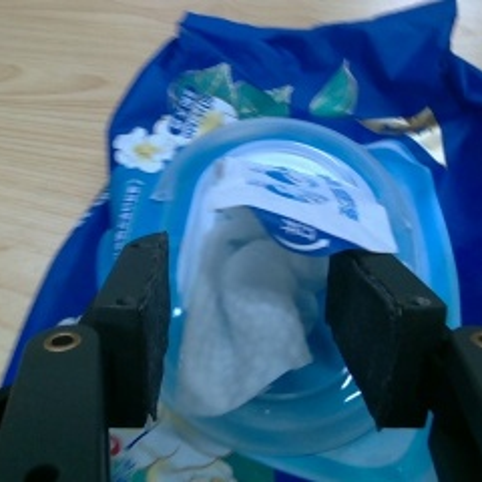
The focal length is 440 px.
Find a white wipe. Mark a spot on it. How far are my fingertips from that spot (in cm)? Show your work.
Where the fingertips would meet: at (248, 274), depth ~ 11.2 cm
White wipe: at (252, 306), depth ~ 11.2 cm
Forward = object depth - fingertip depth = 11.2 - 11.2 = 0.0 cm
Right of the fingertips ~ 0.1 cm
Down from the fingertips ~ 0.8 cm
Straight-line distance = sqrt(forward**2 + right**2 + down**2) = sqrt(0.0**2 + 0.1**2 + 0.8**2) = 0.8 cm
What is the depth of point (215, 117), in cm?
16.2
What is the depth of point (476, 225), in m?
0.12
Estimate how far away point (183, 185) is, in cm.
13.3
